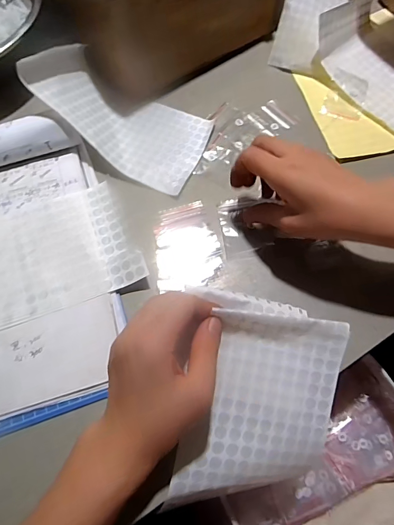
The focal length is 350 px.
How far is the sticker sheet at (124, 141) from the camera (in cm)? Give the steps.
Endpoints: (18, 62), (196, 164)
True size ≈ 24.2 cm
Size in the image = sqrt((196 - 18)^2 + (164 - 62)^2) = 205 px
Distance from the camera = focal length * true size / size in the image = 350 * 24.2 / 205 = 41.3 cm
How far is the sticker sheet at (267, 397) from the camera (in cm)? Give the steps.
Endpoints: (201, 286), (177, 506)
True size ≈ 18.8 cm
Size in the image = sqrt((201 - 177)^2 + (506 - 286)^2) = 221 px
Distance from the camera = focal length * true size / size in the image = 350 * 18.8 / 221 = 29.8 cm
